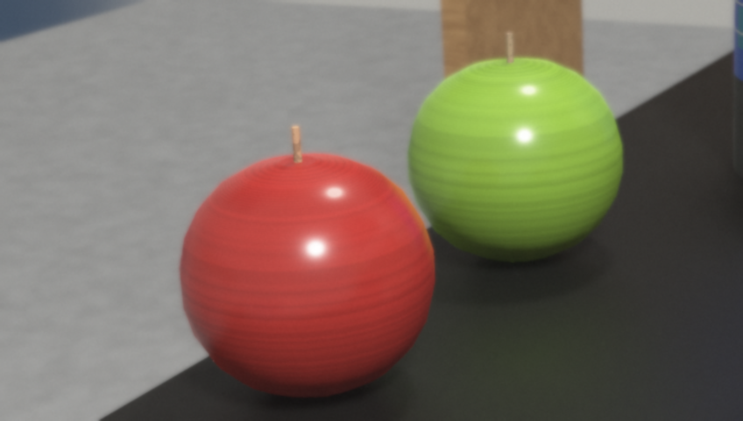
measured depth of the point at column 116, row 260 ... 334.1 cm.
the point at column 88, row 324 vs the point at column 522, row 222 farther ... The point at column 88, row 324.
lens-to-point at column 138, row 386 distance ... 271.1 cm.
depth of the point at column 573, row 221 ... 53.6 cm.
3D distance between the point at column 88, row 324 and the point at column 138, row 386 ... 33.0 cm.
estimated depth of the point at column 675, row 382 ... 45.7 cm.
